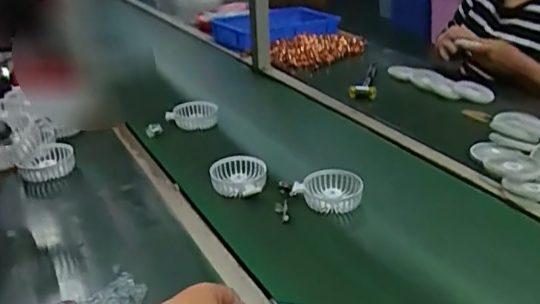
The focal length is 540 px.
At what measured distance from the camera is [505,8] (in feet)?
4.684

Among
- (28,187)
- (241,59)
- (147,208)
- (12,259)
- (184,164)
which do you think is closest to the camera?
(12,259)

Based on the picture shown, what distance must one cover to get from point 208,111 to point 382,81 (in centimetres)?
51.2

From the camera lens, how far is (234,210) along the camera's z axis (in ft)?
2.931

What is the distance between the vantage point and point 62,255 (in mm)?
787

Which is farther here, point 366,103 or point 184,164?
point 366,103

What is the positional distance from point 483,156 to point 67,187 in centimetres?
72.4

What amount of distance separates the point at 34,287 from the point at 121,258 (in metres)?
0.114

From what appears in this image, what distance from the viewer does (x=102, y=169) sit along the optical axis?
964mm

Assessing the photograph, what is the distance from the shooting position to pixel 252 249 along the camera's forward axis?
87.6 centimetres

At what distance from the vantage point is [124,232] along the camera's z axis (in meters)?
0.786

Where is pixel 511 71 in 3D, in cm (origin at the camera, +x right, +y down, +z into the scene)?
(60.2, -20.1, 131.1)

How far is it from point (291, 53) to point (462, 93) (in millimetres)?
531

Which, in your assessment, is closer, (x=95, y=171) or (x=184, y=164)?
(x=95, y=171)

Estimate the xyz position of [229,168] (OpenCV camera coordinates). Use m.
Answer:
(-0.069, 0.029, 0.928)

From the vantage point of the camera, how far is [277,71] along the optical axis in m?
1.552

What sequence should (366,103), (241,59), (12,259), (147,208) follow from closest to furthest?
(12,259) → (147,208) → (366,103) → (241,59)

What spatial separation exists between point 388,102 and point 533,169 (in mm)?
562

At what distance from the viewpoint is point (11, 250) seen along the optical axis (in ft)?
2.470

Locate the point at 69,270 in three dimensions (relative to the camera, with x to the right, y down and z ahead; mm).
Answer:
(-292, 172, 796)

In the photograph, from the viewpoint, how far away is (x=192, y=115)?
118.1 cm

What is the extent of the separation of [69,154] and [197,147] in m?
0.285

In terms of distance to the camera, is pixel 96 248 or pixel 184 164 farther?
pixel 184 164
